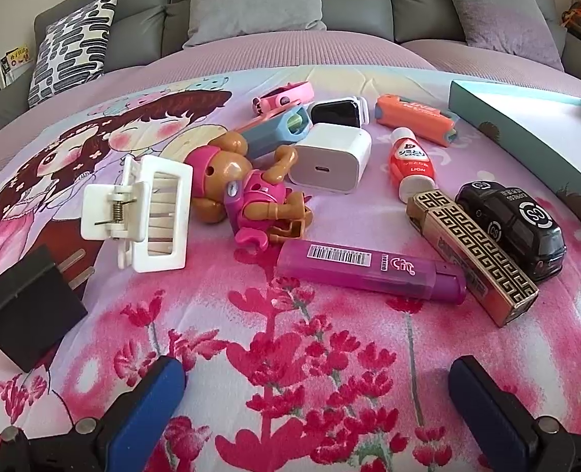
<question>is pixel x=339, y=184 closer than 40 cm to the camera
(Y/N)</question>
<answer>Y</answer>
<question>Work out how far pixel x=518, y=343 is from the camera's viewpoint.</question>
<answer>around 9.6 cm</answer>
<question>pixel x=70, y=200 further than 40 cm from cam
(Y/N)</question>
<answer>N</answer>
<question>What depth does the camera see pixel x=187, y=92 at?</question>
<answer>around 35.9 cm</answer>
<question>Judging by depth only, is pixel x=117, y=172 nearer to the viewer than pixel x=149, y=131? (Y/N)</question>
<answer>Y</answer>
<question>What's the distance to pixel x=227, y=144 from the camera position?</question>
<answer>around 15.8 cm</answer>
